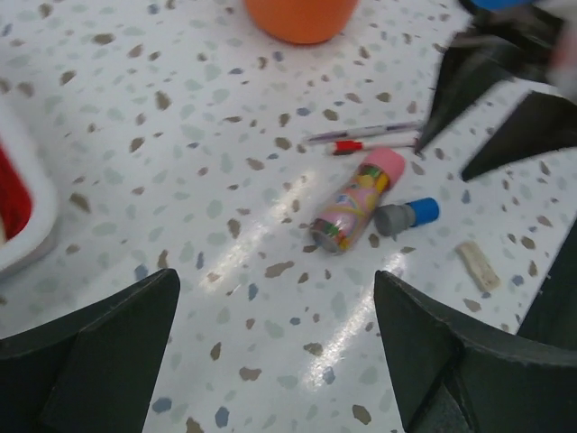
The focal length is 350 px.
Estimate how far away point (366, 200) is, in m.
0.338
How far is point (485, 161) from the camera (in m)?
0.254
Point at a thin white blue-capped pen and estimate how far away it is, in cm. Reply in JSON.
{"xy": [381, 130], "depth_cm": 41.3}
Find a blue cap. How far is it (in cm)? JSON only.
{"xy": [425, 207], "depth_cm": 36.5}
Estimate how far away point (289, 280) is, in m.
0.345
